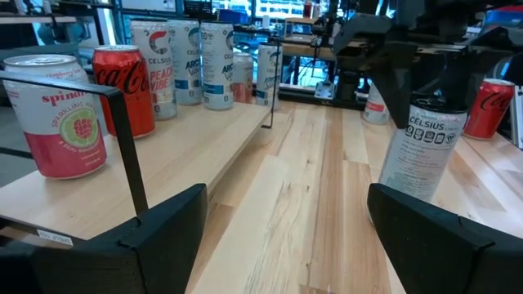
In a left-right mirrored copy of the photo, which side of the black-topped can seen at (422, 144) is the dark-topped can seen at (118, 61) on, left or right? Answer: right
In a mirrored, selfie-style preview of this shot, which way from the pink can seen at (57, 117) is the white can seen at (216, 31): right or left? Answer: left
From the camera's view, the dark-topped can seen at (118, 61) is on which side of the black-topped can seen at (422, 144): left or right? Answer: left
If the white can seen at (216, 31) were perfectly sharp in this shot, would any blur on the pink can seen at (57, 117) come from it being in front of the focus or behind the focus? Answer: in front of the focus
Counting sideways only, which of the white can seen at (216, 31) or the pink can seen at (57, 117) sits farther from the left side of the frame? Answer: the white can
